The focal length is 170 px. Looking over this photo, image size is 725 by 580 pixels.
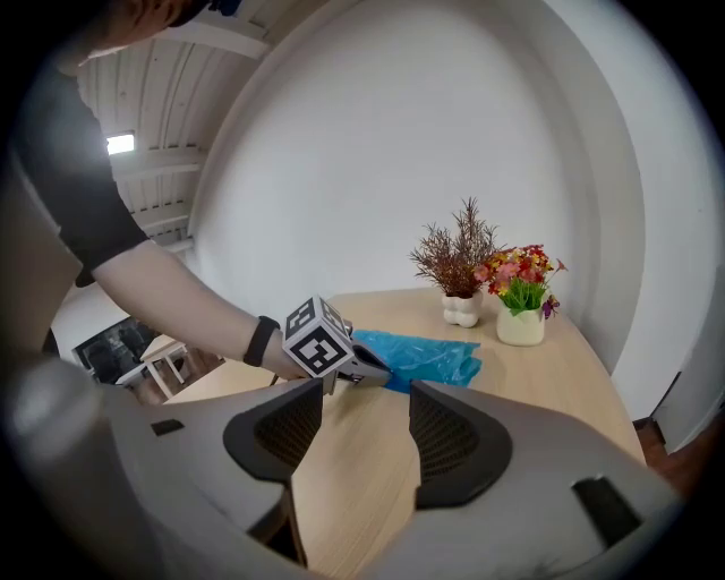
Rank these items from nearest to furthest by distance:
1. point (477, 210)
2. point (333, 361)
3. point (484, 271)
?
point (333, 361)
point (484, 271)
point (477, 210)

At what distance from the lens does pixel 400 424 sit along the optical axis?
0.213 metres

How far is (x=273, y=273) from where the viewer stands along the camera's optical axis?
1.397 metres

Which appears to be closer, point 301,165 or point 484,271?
point 484,271

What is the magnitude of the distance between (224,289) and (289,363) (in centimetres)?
316.0

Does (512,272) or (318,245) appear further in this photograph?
(318,245)

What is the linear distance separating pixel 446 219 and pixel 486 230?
34.3 centimetres

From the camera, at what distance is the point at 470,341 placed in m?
0.338

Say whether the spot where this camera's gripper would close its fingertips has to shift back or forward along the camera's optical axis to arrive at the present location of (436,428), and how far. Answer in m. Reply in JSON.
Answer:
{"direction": "back", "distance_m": 0.037}

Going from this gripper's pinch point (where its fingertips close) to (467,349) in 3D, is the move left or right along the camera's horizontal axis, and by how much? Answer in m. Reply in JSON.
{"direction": "right", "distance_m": 0.212}

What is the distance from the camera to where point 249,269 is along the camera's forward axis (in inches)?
64.05

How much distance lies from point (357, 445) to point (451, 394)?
0.688 feet

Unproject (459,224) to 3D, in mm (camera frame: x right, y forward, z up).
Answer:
(212, 334, 150)

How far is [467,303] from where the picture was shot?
365 mm

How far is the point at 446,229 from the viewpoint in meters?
0.637

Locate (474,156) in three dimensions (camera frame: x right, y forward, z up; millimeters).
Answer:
(421, 480, 519)

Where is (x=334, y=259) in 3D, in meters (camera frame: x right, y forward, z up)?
(-0.172, 0.993, 0.193)

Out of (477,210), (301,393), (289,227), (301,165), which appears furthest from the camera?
(289,227)

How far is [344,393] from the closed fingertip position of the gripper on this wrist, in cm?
24.2

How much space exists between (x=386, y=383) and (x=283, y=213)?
4.079ft

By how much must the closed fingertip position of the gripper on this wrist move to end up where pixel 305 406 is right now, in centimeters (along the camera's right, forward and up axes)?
(-2.7, -2.1, -1.3)

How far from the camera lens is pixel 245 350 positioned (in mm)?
200

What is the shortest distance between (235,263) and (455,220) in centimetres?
231.1

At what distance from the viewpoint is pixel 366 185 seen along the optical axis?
2.428 feet

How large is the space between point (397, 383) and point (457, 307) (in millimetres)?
234

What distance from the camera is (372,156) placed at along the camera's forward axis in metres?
0.673

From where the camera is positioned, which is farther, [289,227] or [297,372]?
[289,227]
